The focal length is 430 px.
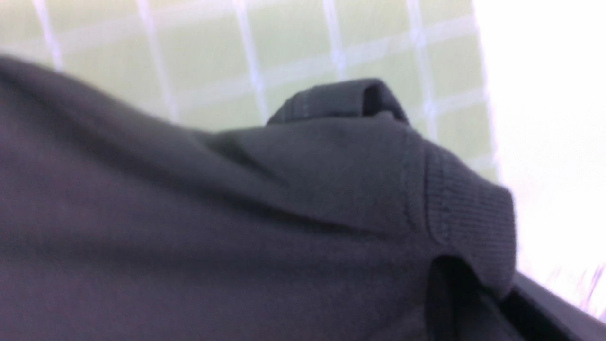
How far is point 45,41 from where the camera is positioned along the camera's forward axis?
214mm

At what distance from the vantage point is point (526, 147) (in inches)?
10.85

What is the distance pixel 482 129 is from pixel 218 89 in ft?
0.53

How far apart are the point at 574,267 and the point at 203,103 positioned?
0.27m

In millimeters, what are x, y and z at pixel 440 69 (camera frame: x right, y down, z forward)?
(77, -65, 257)

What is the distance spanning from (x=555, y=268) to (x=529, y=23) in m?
0.16

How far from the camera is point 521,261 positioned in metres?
0.29

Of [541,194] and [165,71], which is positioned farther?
[541,194]

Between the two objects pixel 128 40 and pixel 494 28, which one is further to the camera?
pixel 494 28

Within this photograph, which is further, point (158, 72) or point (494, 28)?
point (494, 28)

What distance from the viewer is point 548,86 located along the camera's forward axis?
0.27 meters

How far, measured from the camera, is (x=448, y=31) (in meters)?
0.25

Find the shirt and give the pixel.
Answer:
[189,236]

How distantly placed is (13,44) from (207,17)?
0.314 feet

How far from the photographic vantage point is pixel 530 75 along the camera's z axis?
0.27 m

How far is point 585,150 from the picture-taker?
0.934ft

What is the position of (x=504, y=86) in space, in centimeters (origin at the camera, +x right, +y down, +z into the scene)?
(11.9, -5.7, 26.7)

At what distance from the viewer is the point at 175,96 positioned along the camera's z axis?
0.752ft
